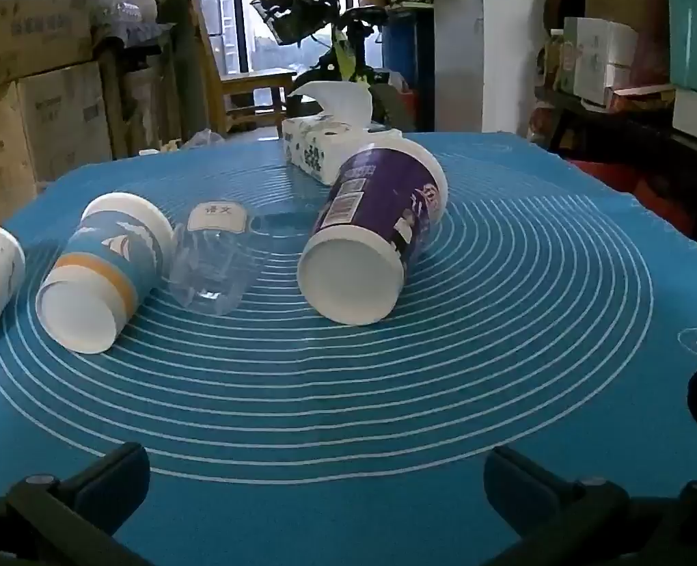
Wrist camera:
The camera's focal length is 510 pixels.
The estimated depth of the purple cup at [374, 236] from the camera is 242 mm.
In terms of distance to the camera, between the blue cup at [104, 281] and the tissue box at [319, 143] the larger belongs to the tissue box.
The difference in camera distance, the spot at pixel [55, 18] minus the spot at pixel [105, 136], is -303 mm.
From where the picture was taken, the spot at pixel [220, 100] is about 1986 mm away.
